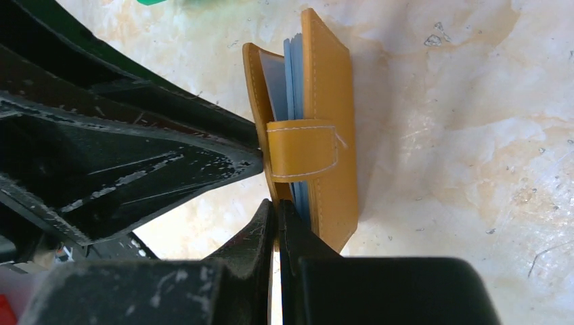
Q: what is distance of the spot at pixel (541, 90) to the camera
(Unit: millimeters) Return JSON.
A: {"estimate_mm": 129}
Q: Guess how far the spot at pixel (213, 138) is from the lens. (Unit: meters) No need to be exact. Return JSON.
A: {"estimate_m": 0.12}
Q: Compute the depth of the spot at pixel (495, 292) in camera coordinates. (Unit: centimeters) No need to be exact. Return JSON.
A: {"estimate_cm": 15}
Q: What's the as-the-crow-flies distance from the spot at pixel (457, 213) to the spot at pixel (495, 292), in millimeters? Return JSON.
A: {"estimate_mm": 43}
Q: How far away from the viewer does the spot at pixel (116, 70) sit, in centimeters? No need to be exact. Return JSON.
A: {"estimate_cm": 11}
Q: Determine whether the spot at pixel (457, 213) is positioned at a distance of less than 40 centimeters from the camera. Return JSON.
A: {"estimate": true}
